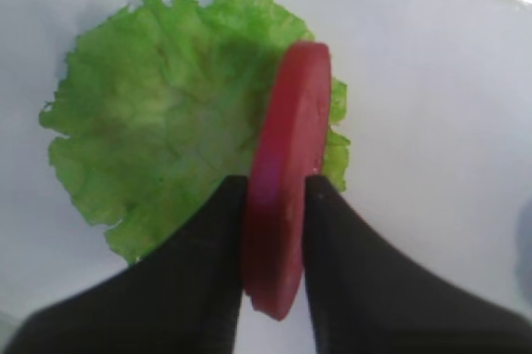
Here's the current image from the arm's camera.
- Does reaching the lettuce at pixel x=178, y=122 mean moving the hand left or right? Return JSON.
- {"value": "left"}
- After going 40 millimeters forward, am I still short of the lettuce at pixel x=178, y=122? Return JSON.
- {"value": true}
